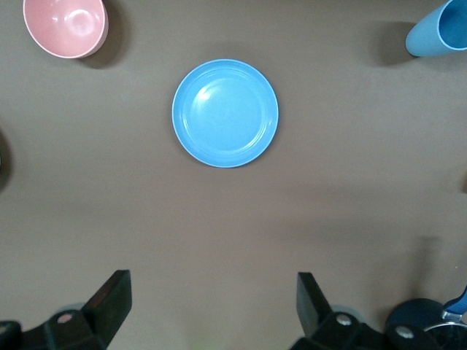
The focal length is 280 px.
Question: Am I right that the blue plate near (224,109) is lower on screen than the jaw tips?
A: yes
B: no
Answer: B

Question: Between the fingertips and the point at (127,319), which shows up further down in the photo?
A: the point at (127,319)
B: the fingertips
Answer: A

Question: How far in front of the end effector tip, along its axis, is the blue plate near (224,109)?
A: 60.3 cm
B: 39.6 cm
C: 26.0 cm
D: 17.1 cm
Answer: B

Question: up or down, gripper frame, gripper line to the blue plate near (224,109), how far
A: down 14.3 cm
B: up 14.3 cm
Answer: B

